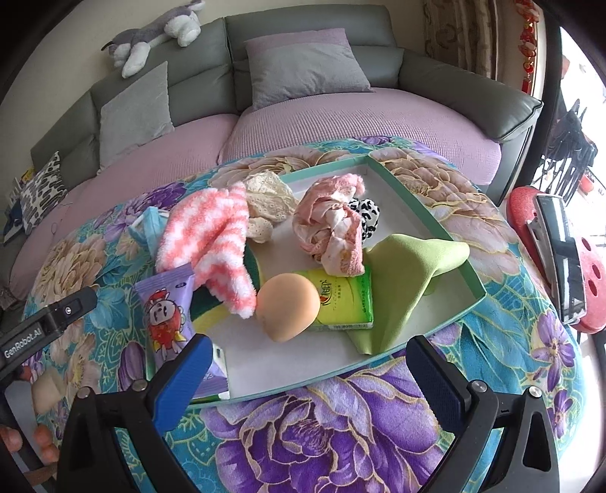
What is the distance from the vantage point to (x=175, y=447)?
13.4cm

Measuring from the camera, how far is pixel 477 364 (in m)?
0.143

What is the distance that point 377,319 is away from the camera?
0.557 ft

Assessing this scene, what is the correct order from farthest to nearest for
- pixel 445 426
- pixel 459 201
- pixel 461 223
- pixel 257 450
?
1. pixel 459 201
2. pixel 461 223
3. pixel 257 450
4. pixel 445 426

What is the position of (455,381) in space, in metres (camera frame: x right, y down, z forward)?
(0.055, 0.042, 0.066)

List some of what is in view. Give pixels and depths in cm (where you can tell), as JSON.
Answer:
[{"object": "floral tabletop", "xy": [341, 435], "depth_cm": 13.7}, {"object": "grey sofa", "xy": [303, 27]}, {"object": "shallow green-rimmed tray", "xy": [412, 197], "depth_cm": 22.7}]

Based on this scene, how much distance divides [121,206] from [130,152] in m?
0.461

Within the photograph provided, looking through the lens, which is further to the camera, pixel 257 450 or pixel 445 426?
pixel 257 450

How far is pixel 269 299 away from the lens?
0.166m

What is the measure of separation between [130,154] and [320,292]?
91.4 cm

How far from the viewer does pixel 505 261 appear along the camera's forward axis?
0.579 ft

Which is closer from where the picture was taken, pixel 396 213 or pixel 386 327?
pixel 386 327

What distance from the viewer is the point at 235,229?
174mm

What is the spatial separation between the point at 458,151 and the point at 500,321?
20.29 inches

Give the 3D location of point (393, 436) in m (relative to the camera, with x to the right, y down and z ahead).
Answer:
(0.064, 0.124, 0.130)

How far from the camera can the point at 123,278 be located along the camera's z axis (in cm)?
25.6

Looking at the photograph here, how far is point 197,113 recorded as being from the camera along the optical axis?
0.727 m

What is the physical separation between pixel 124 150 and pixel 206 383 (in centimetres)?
95.9
